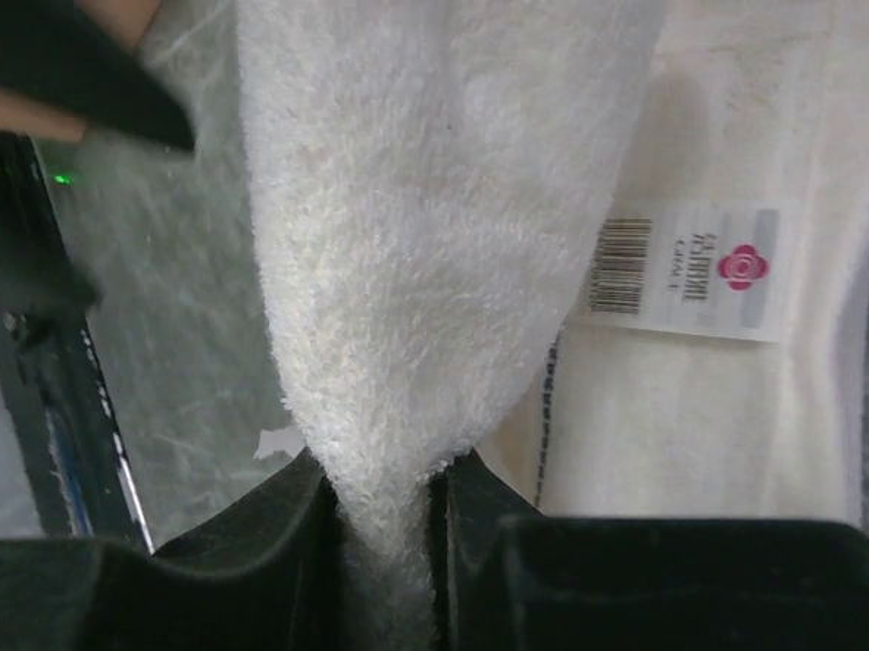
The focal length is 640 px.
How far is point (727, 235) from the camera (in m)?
0.15
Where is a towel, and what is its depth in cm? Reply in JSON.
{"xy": [438, 110], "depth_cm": 11.0}
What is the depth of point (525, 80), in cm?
11.6
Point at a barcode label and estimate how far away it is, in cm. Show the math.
Position in the image: (615, 278)
Opposite edges: (612, 312), (626, 217)
Size in pixels = √((626 − 612)² + (312 − 217)²) = 96 px
Actual size ≈ 2.5 cm
Distance from the camera = focal length × actual size / size in pixels = 640 × 2.5 / 96 = 16.7 cm
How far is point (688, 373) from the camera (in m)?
0.16
